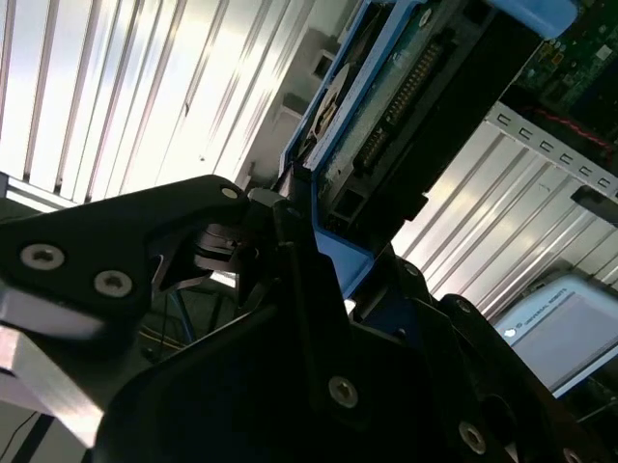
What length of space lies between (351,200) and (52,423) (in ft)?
4.595

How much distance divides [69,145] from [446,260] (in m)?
0.543

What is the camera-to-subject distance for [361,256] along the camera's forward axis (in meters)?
0.131

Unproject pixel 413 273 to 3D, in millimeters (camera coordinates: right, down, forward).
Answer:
(35, 15, 128)

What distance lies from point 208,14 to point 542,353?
0.699 meters

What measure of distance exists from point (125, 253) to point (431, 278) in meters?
0.567

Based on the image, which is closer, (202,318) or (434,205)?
(434,205)

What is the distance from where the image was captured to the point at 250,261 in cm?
11.6

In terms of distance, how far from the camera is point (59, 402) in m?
0.066

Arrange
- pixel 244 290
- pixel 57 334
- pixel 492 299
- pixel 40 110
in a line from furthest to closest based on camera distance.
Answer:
1. pixel 492 299
2. pixel 40 110
3. pixel 244 290
4. pixel 57 334

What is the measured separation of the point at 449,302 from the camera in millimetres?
123

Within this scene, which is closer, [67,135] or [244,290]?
[244,290]

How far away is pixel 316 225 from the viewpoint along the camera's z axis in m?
0.130

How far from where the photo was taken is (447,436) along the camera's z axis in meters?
0.069

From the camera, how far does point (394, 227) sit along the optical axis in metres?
0.129

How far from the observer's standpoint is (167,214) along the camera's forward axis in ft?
0.304

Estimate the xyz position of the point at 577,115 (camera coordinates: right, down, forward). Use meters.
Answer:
(0.307, -0.129, 0.429)

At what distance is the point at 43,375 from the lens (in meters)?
0.065

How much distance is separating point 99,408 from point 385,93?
112mm

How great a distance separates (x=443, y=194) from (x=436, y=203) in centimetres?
1.5

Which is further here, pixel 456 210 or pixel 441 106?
pixel 456 210

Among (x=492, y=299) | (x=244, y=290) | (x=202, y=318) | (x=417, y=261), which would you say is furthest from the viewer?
(x=202, y=318)

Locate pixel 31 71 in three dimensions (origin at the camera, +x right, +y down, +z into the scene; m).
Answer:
(-0.317, -0.180, 0.434)
